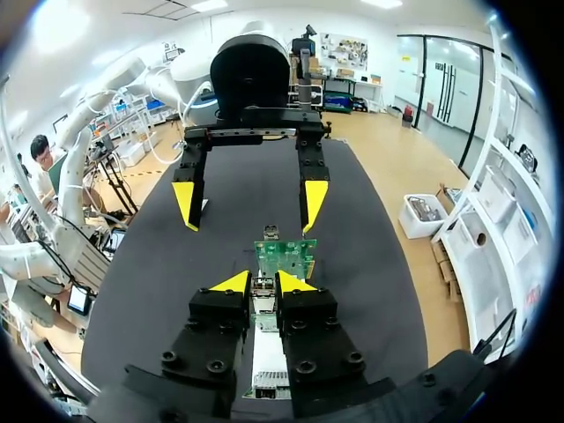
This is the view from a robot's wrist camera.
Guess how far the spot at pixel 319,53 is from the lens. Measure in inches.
112.4
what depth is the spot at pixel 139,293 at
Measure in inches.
10.9
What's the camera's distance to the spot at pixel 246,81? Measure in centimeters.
12.9
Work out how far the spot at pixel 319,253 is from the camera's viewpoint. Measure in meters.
0.333
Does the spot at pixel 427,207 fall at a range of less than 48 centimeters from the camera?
no
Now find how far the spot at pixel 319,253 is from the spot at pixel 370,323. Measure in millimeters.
164
